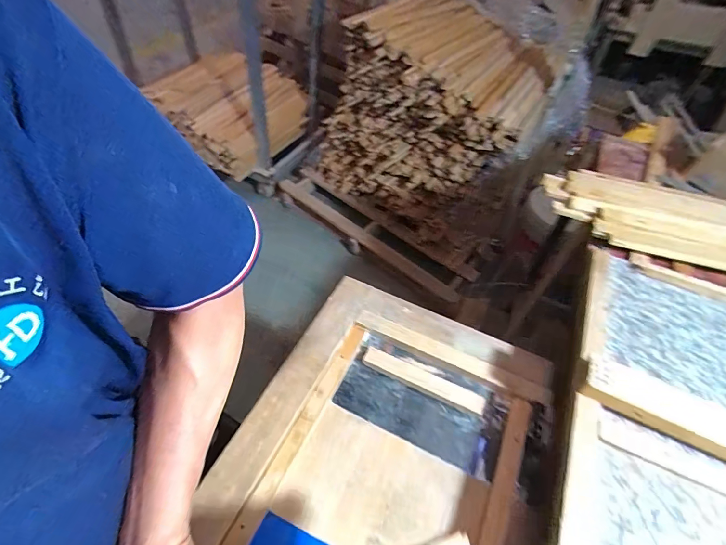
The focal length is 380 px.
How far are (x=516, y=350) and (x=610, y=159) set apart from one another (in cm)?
64.6

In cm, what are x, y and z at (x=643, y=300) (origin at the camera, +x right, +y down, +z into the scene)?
(49.5, 5.0, 67.1)

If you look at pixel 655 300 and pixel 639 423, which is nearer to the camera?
pixel 639 423

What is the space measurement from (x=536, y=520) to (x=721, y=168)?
957 millimetres

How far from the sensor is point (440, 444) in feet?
1.913

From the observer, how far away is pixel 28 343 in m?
0.194

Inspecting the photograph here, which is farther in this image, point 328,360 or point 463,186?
point 463,186

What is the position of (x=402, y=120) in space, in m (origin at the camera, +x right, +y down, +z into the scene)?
(0.161, -0.625, 1.565)

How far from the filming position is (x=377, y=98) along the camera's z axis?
1.568m

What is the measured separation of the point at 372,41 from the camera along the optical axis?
1513 millimetres

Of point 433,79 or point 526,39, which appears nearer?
point 433,79

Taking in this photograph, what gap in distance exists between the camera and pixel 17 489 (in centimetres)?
21.0

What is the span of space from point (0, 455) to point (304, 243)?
5.933 ft

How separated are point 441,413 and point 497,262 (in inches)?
46.81

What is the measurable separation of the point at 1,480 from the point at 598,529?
550mm

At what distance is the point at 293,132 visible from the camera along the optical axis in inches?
86.55

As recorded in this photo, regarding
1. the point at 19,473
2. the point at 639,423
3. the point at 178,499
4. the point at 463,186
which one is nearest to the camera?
the point at 19,473

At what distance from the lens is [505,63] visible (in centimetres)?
172.1

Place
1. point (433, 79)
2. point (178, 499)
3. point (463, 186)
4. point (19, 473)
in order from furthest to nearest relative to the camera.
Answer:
1. point (463, 186)
2. point (433, 79)
3. point (178, 499)
4. point (19, 473)

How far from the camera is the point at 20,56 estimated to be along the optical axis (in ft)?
0.530

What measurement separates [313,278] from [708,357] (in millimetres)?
1512

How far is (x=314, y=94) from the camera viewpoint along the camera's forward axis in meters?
2.219

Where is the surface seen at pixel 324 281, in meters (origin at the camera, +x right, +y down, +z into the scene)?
(-0.187, 0.046, 1.862)
